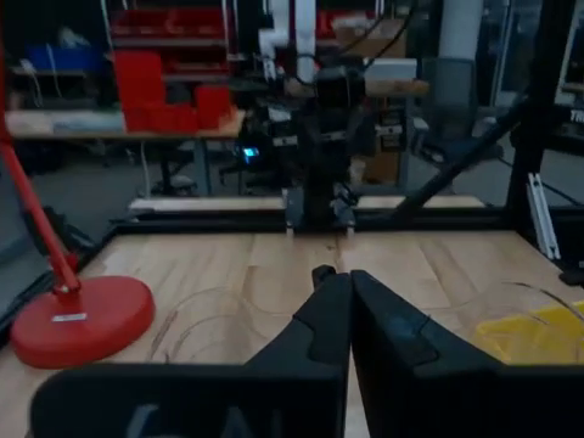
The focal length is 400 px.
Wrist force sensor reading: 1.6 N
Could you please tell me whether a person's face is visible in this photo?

No, it isn't.

is the spot at pixel <330, 316> behind the spot at pixel <54, 40> depth-wise

No

If I'm looking through this camera, how far away is the table at <414, 270>? Measure in feet.

From the viewpoint of this photo, the table at <414, 270> is 1.9ft away.

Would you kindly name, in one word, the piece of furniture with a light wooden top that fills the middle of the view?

Table

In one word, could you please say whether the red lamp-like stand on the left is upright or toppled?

Upright

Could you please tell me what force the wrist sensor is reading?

The wrist force sensor is reading 1.6 N.

